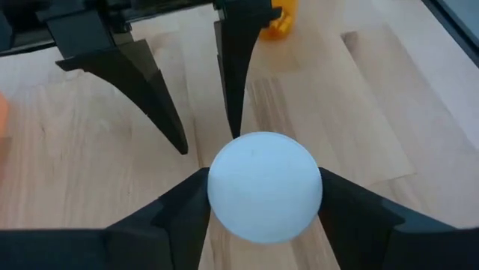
[request] Wider than 3.4 in? I mean the white cap. (Y/N)
[reply] N
[request] How far off is the white cap from whoever took this picture in inches?
[reply] 3.7 in
[request] distance camera the bottle @ (277, 32)
Answer in inches.
[reply] 8.2 in
[request] If I drew a straight line from the bottle @ (277, 32) to the white cap @ (265, 184), how long would it be in inches?
[reply] 6.3 in
